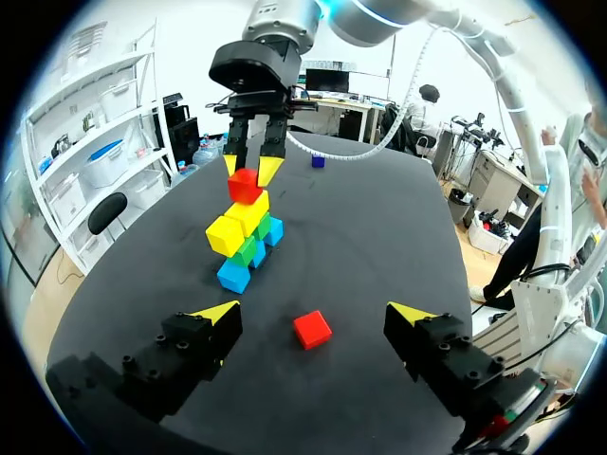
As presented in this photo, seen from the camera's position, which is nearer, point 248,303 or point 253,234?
point 248,303

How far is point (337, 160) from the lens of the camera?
1.817 ft

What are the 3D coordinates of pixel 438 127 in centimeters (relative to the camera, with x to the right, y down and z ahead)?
(129.3, -107.2, 154.6)

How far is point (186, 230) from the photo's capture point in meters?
0.319

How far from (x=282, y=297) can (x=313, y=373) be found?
0.346 feet

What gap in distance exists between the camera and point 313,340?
0.179 meters

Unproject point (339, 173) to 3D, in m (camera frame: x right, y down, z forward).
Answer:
(0.067, -0.148, 0.494)

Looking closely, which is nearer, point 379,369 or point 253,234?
point 379,369

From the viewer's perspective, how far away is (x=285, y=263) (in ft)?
0.934

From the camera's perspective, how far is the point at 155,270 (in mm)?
247

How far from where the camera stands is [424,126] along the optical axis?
1.564 metres

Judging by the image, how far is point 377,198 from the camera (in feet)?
1.383

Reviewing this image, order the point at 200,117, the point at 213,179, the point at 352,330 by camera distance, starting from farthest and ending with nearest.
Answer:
1. the point at 200,117
2. the point at 213,179
3. the point at 352,330

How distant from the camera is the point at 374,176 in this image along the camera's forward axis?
19.60 inches

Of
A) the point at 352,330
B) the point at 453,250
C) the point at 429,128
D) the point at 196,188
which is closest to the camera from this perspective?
the point at 352,330

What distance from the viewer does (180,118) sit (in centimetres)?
138.1

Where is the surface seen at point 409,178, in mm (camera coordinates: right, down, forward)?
(277, -153, 513)

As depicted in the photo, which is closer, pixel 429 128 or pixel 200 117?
pixel 429 128

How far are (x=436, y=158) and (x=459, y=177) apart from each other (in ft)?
1.308

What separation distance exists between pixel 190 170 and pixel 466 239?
2415 mm

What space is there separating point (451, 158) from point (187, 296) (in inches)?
112.90

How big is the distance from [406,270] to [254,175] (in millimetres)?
254

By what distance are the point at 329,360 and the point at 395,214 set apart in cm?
30.5
